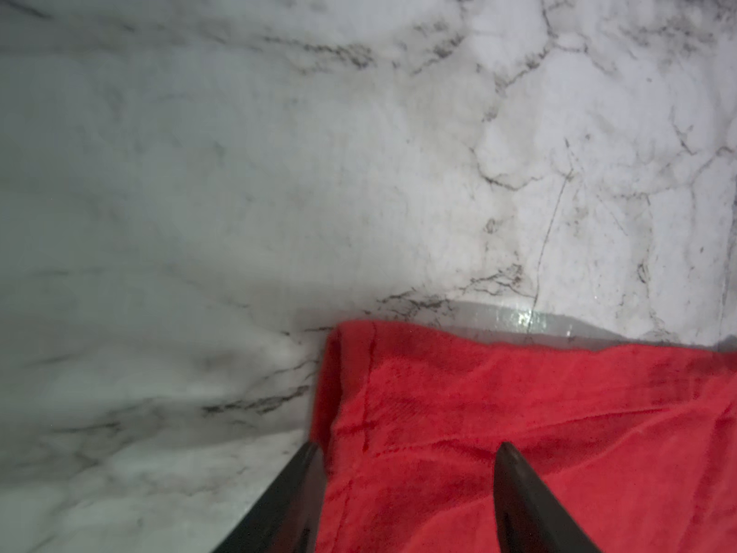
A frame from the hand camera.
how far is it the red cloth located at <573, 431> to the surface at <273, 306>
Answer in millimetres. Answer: It's about 155 millimetres.
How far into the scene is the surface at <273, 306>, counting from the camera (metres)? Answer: Roughly 0.102 metres.
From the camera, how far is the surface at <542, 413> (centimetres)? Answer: 13.6 centimetres.
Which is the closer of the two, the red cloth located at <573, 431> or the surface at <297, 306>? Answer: Closer: the surface at <297, 306>
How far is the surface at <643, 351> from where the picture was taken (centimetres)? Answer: The surface at <643, 351> sits about 15.9 centimetres away.
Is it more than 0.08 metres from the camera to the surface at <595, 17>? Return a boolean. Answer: True
